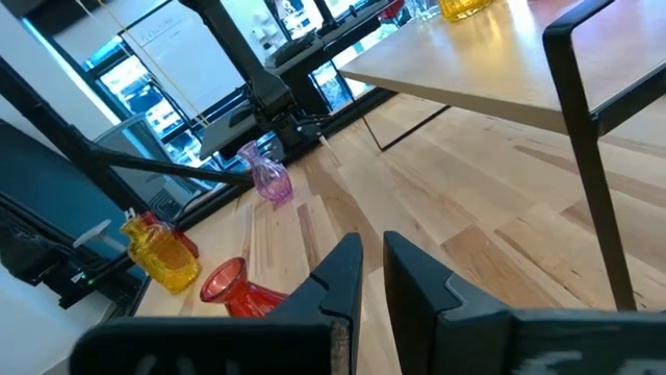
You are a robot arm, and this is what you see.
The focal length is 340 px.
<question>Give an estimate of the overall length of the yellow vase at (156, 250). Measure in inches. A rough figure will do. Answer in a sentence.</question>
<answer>The physical length of the yellow vase at (156, 250) comes to roughly 5 inches.</answer>
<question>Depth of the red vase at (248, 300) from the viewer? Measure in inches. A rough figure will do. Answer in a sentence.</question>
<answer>From where the picture was taken, the red vase at (248, 300) is about 10 inches away.</answer>
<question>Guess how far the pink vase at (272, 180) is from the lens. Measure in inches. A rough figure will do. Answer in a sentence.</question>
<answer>The pink vase at (272, 180) sits 23 inches from the camera.</answer>
